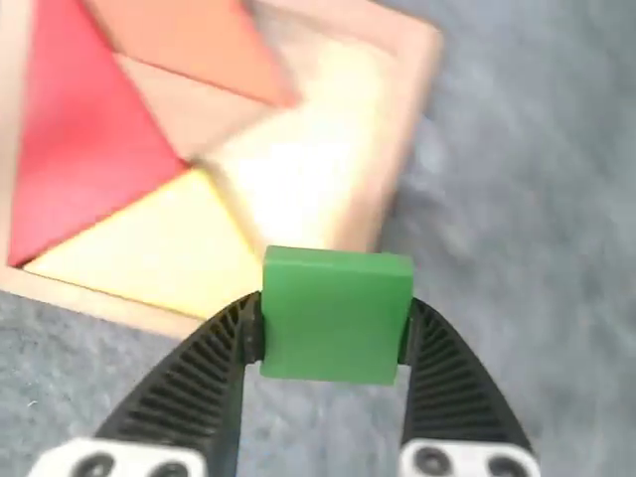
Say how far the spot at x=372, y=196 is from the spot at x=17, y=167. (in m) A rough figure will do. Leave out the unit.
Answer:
0.12
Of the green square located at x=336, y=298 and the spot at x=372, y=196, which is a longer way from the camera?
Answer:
spot at x=372, y=196
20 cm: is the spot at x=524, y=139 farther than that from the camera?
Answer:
No.
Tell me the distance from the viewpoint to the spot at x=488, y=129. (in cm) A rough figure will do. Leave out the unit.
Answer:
15
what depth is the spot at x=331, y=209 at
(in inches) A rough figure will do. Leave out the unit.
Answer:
6
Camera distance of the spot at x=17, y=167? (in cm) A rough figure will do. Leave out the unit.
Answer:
15
